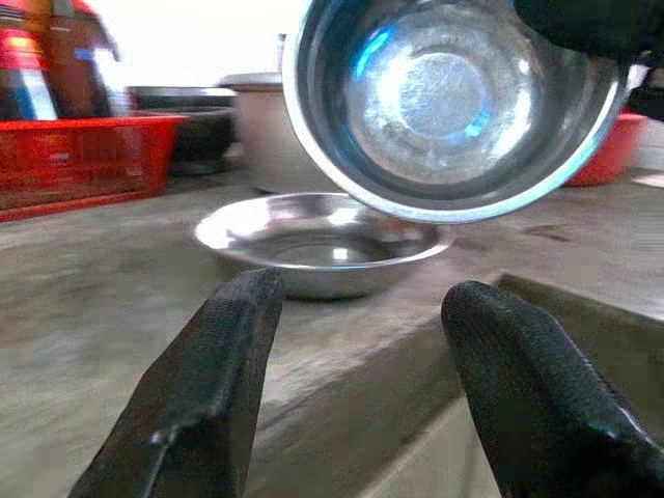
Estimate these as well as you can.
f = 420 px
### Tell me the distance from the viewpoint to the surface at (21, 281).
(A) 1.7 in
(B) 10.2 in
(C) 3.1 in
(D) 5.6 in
(B) 10.2 in

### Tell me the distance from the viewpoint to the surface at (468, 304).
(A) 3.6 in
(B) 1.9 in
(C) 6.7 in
(A) 3.6 in

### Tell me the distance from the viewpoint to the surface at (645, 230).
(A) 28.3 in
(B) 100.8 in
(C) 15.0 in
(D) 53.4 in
(C) 15.0 in

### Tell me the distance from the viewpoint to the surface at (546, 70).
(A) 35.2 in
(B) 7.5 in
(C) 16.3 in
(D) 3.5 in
(B) 7.5 in

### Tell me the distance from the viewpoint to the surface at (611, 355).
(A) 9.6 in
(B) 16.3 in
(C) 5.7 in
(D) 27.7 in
(A) 9.6 in

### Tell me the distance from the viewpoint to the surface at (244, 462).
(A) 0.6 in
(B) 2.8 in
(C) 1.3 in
(B) 2.8 in

